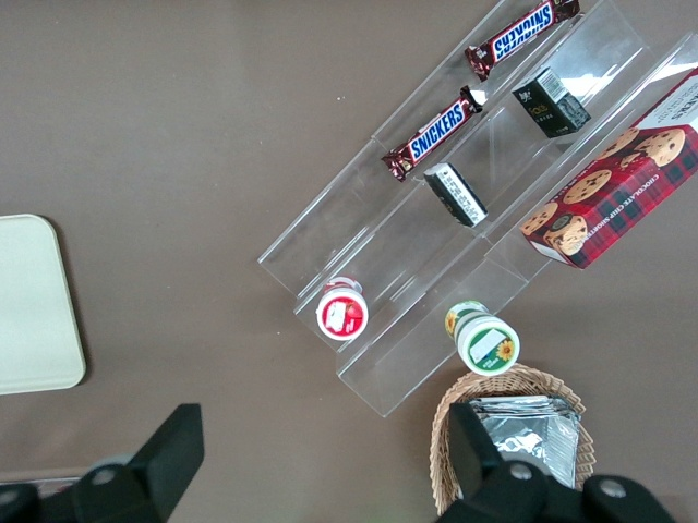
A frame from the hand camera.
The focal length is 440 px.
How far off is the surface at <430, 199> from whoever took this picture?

About 588 millimeters

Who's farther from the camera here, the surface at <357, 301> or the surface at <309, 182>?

The surface at <309, 182>

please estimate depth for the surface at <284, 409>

About 637 millimeters

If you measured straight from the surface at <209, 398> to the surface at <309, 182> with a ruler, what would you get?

About 350 millimeters

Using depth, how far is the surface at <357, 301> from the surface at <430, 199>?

About 224 millimeters

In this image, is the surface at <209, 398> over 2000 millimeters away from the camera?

No

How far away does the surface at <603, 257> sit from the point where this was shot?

About 600 millimeters

